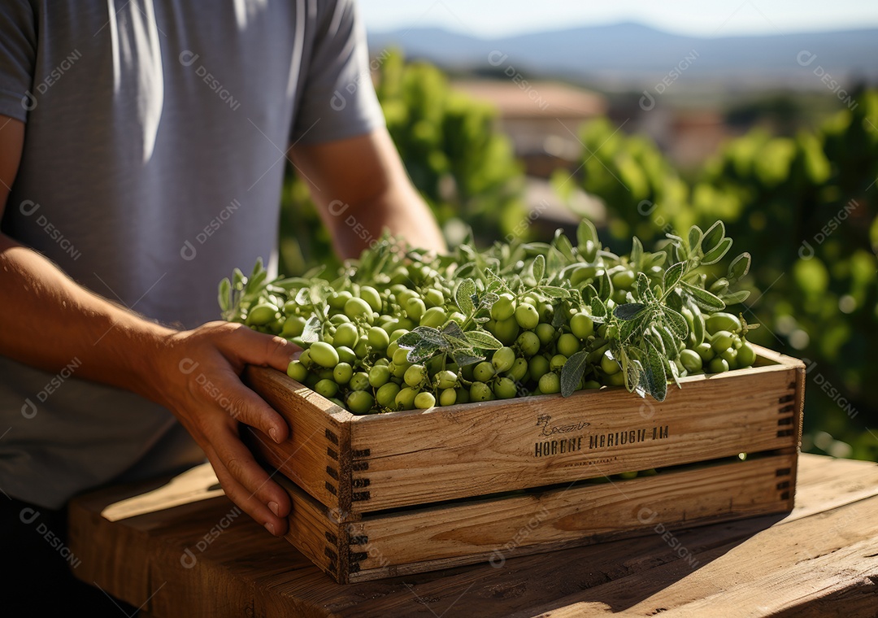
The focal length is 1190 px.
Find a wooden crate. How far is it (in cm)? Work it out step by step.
Pixel: (530, 471)
Edge pixels: (289, 493), (798, 440)
Size in the image = √((798 − 289)² + (493 − 440)²) = 512 px
Real size ≈ 45.0 cm
Depth = focal length × real size / size in the image = 1190 × 45.0 / 512 = 104.6 cm
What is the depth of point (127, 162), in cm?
126.2
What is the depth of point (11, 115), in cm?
116.0
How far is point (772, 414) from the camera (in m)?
1.13
